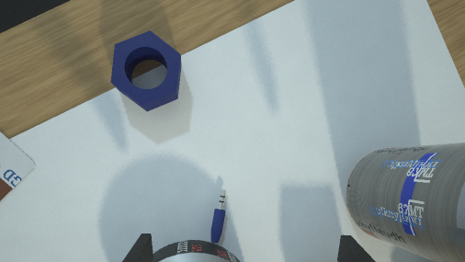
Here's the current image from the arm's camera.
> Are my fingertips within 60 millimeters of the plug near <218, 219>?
Yes
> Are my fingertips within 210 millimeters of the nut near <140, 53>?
Yes
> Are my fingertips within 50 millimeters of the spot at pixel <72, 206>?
No
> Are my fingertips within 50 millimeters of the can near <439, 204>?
No
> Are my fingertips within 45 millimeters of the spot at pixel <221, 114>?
No
